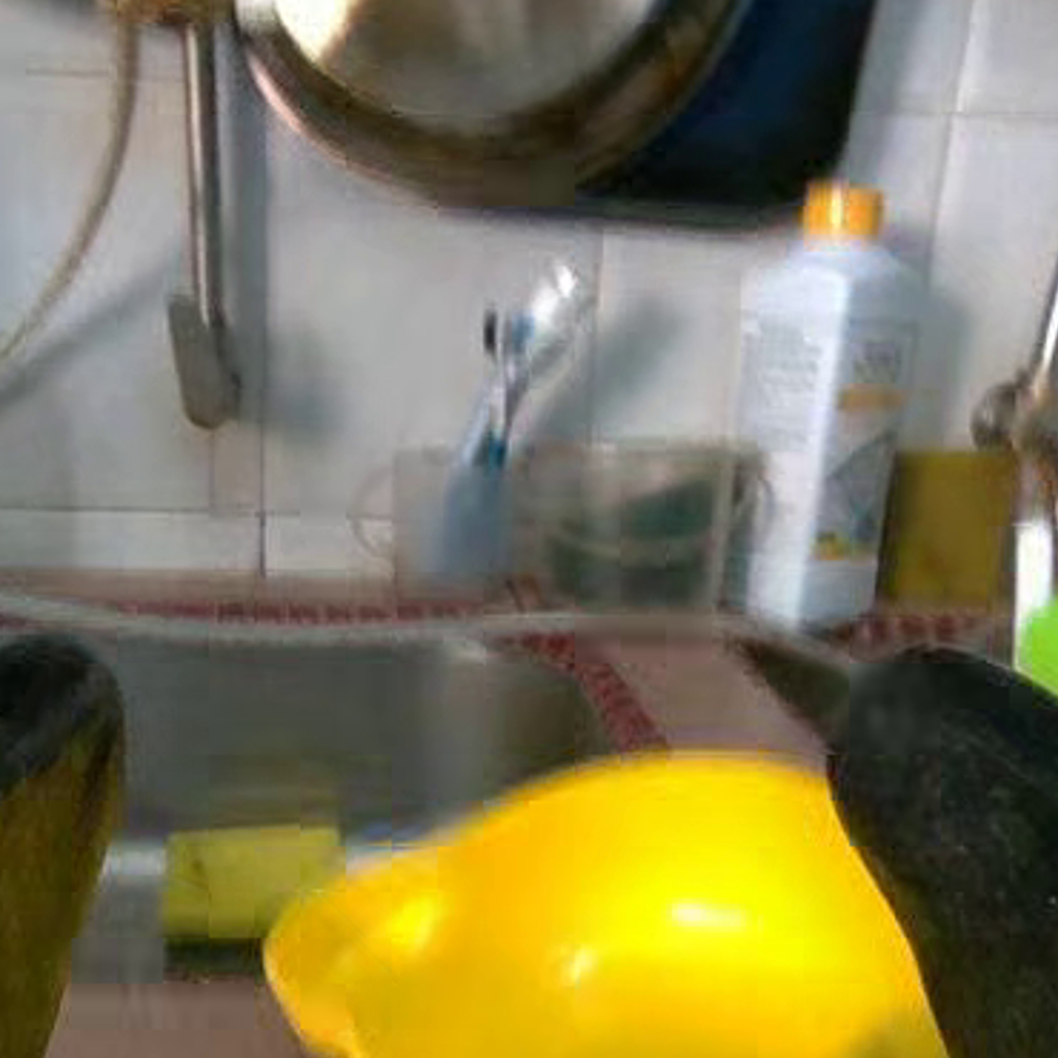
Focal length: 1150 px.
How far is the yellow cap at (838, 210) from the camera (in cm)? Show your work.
Actual size: about 3.8 cm
Edge pixels: (804, 210), (882, 210)
Size in pixels = 882 - 804 = 78 px
Depth = focal length * actual size / size in pixels = 1150 * 3.8 / 78 = 56.0 cm
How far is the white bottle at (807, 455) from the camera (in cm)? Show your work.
Actual size: about 22.7 cm
Edge pixels: (779, 624), (852, 187)
Size in pixels = sqrt((852 - 779)^2 + (624 - 187)^2) = 443 px
Depth = focal length * actual size / size in pixels = 1150 * 22.7 / 443 = 58.9 cm
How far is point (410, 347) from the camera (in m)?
0.660
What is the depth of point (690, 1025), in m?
0.229
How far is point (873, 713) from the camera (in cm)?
9.7
